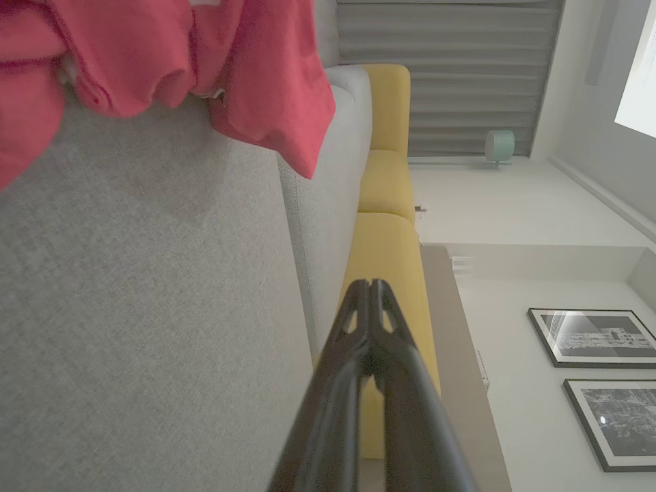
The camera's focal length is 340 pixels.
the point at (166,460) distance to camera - 19 centimeters
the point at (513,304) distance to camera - 195 centimeters
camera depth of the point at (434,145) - 375 centimeters
